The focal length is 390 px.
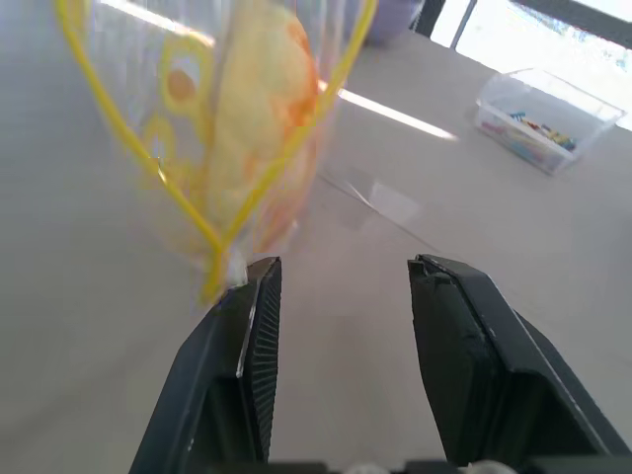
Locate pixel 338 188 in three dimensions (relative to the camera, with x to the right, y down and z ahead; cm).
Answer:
(1.7, -3.2, 25.3)

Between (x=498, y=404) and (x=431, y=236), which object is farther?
(x=431, y=236)

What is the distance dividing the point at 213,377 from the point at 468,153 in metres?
0.335

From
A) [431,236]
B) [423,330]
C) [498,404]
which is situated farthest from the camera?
[431,236]

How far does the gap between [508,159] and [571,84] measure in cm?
13.2

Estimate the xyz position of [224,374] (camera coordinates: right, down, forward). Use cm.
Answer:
(-1.4, 2.2, 6.0)

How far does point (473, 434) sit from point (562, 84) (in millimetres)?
452

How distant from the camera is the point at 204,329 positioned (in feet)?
0.226

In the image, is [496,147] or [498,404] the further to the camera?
[496,147]

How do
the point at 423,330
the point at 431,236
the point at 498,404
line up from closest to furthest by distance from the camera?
the point at 498,404 < the point at 423,330 < the point at 431,236

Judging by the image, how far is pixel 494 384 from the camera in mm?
60

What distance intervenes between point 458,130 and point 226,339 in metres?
0.362

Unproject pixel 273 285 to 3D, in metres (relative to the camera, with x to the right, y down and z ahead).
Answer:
(-0.009, 0.011, 0.086)

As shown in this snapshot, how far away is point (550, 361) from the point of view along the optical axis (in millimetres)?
60

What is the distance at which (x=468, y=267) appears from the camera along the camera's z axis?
0.081 metres

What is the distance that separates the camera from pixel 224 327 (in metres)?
0.069

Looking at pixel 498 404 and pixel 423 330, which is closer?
pixel 498 404

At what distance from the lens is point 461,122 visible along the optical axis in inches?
15.11

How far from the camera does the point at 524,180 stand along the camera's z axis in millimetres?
331

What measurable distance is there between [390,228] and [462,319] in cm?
17.1

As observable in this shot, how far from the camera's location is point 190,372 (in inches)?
2.43

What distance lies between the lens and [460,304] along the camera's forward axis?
0.070m
